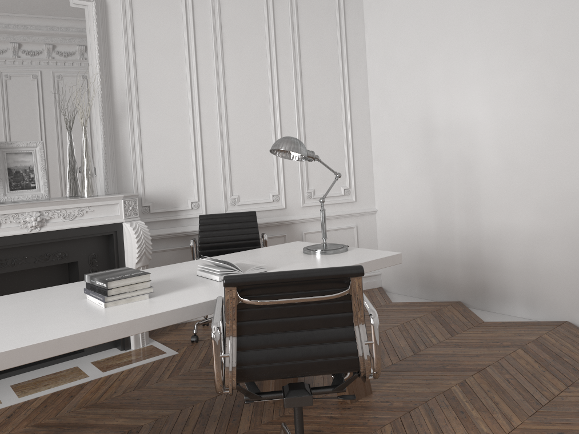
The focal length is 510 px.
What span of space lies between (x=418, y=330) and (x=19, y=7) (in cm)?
375

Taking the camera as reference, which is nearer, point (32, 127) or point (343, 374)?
point (343, 374)

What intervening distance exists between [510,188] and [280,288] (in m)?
2.92

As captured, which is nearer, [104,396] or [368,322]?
[104,396]

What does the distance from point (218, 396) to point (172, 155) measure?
2112mm

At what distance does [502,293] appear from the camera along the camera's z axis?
419cm

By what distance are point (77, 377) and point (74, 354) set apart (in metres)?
0.38

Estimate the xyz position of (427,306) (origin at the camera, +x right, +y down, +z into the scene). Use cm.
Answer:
(118, 77, 440)

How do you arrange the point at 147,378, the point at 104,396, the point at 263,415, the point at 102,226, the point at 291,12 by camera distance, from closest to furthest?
the point at 263,415 < the point at 104,396 < the point at 147,378 < the point at 102,226 < the point at 291,12

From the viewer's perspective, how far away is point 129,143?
412 cm

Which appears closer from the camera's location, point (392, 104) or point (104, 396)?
point (104, 396)

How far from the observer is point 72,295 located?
2324mm

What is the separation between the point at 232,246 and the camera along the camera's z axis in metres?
4.15

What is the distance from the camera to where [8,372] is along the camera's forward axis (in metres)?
3.41

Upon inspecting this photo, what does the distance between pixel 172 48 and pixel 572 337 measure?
374cm

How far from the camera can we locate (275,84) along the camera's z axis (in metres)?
4.59

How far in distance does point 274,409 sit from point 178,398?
583mm

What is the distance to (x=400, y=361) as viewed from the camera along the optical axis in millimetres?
3267

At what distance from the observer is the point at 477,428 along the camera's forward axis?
244 centimetres

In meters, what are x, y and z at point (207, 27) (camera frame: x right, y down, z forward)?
(-0.72, -1.66, 4.32)

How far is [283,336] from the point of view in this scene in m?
1.81

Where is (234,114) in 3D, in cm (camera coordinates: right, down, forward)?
(-49, -92, 447)

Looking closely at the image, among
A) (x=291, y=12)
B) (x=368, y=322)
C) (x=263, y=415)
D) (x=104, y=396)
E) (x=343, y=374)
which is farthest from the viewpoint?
(x=291, y=12)
